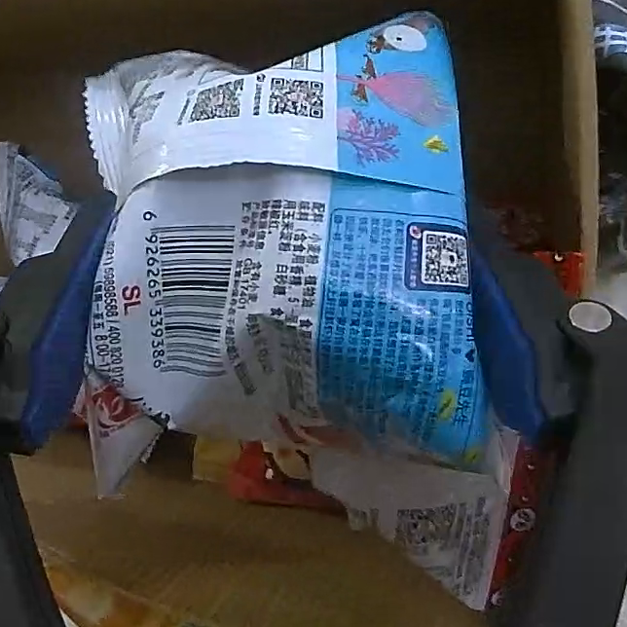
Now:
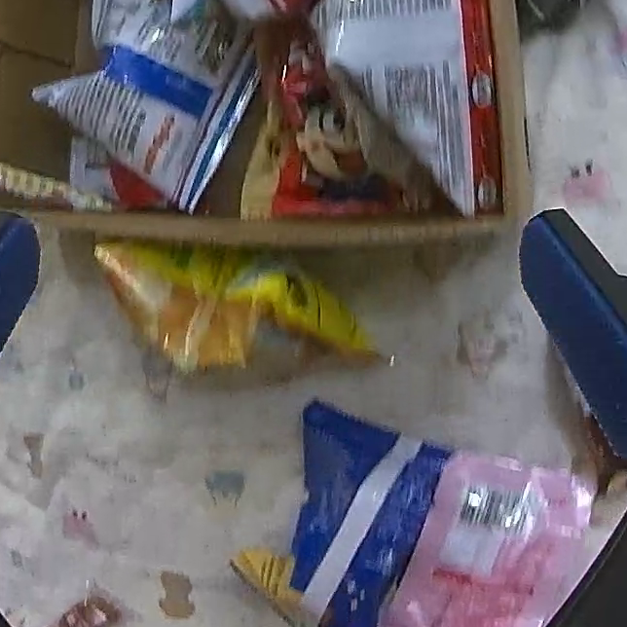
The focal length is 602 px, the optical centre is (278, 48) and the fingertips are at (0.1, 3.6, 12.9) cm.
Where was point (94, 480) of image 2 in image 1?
out of view
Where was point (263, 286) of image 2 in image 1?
out of view
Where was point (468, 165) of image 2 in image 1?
[487, 578]
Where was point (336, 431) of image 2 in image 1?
out of view
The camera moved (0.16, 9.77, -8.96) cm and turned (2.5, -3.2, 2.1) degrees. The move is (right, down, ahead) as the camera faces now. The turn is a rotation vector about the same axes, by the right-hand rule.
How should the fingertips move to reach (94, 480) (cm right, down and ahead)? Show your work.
Same point in image 1: out of view, so can't triangulate
Depth: about 23.7 cm
Right of the camera: about -9.3 cm
Down from the camera: about 21.9 cm
Offset = (right, down, depth) - fingertips = (-9.3, 21.9, 23.7) - (0.1, 3.6, 12.9) = (-9.4, 18.3, 10.8) cm
Would closing now pinch that exact spot? no
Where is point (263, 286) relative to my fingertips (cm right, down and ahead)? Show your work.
Same point in image 1: out of view, so can't triangulate
Depth: about 18.6 cm
Right of the camera: about -0.5 cm
Down from the camera: about 7.8 cm
Offset = (right, down, depth) - fingertips = (-0.5, 7.8, 18.6) - (0.1, 3.6, 12.9) = (-0.6, 4.2, 5.7) cm
Would closing now pinch that exact spot? no
